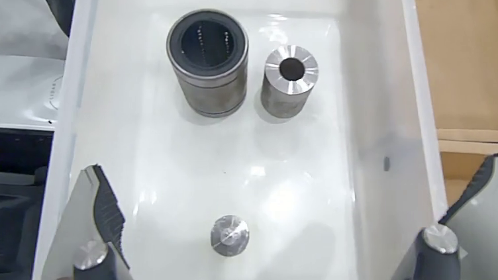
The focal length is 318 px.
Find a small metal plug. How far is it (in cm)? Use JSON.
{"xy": [227, 234], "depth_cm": 18.9}
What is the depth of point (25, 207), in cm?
51.2
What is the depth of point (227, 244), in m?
0.19
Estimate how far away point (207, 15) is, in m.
0.21
